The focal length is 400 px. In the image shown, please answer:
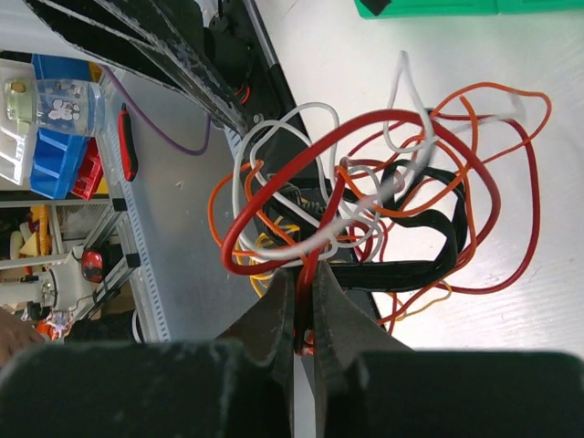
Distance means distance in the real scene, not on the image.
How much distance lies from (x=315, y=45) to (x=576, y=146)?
0.900 feet

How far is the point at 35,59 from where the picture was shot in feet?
3.384

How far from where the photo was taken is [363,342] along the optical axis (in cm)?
7.6

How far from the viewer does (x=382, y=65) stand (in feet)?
1.197

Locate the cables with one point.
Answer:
[359,196]

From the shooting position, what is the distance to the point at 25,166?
117.2 cm

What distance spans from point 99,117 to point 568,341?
0.905 metres

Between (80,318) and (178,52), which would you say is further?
(80,318)

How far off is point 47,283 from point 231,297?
61.5 cm

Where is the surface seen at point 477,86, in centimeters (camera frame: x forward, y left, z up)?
(30.2, -14.6, 10.4)

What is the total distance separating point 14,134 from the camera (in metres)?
1.048

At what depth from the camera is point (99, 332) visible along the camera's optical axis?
920mm

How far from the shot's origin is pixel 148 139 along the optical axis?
736 mm

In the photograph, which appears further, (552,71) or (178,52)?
(552,71)

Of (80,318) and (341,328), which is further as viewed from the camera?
(80,318)

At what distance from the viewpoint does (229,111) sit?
0.145 metres

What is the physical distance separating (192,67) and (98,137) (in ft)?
2.937

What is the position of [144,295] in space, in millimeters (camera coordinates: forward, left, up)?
(794, 293, -152)
